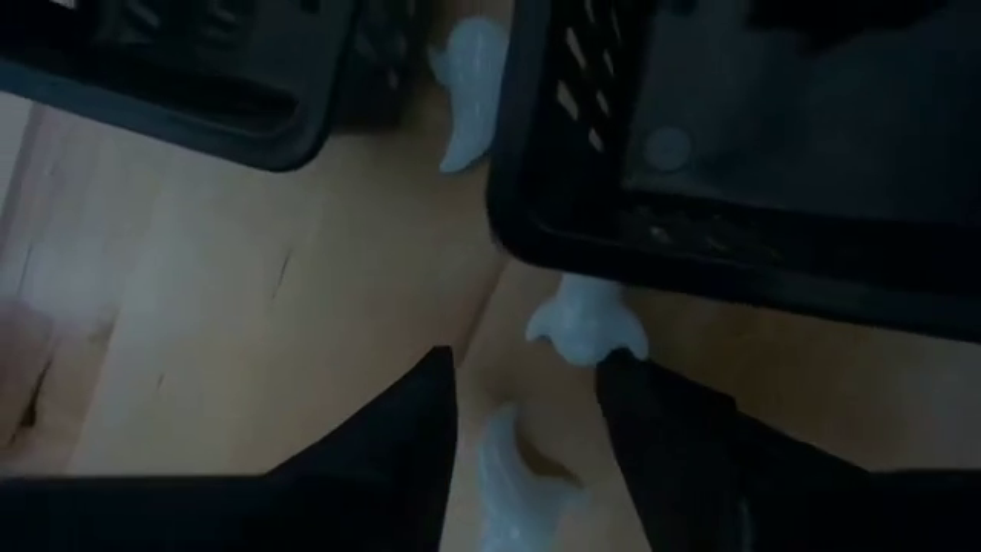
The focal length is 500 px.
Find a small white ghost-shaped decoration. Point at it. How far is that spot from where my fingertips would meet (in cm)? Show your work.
Where the fingertips would meet: pixel (540, 367), depth ≈ 11.0 cm
Small white ghost-shaped decoration: pixel (584, 319), depth ≈ 10.6 cm
Forward = object depth - fingertip depth = 10.6 - 11.0 = -0.4 cm
Right of the fingertips ≈ 0.9 cm
Down from the fingertips ≈ -1.1 cm
Distance = √(forward² + right² + down²) = √((-0.4)² + 0.9² + (-1.1)²) = 1.5 cm
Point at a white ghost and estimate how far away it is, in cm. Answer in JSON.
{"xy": [526, 499], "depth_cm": 11.3}
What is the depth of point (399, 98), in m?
0.11
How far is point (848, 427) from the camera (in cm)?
9.9
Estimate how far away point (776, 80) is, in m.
0.10
